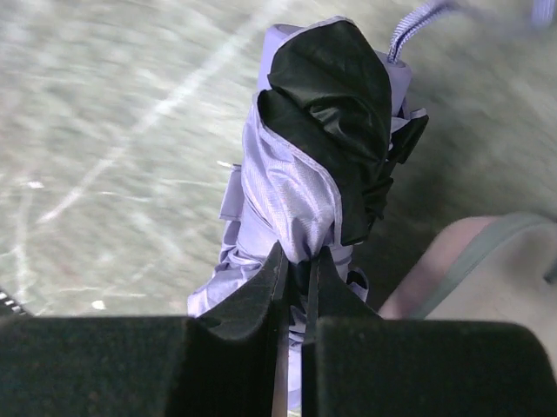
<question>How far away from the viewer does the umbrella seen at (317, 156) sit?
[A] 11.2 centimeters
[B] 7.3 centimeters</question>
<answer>[A] 11.2 centimeters</answer>
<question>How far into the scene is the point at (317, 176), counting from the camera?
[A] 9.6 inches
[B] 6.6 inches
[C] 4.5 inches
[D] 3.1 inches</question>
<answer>[C] 4.5 inches</answer>
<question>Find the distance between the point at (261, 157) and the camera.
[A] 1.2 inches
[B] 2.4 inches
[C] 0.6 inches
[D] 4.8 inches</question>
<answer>[D] 4.8 inches</answer>
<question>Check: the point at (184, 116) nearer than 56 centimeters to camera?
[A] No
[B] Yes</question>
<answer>[B] Yes</answer>
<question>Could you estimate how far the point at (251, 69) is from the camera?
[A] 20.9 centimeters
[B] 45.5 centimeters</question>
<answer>[A] 20.9 centimeters</answer>
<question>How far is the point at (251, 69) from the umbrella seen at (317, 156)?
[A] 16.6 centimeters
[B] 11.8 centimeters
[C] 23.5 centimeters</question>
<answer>[B] 11.8 centimeters</answer>
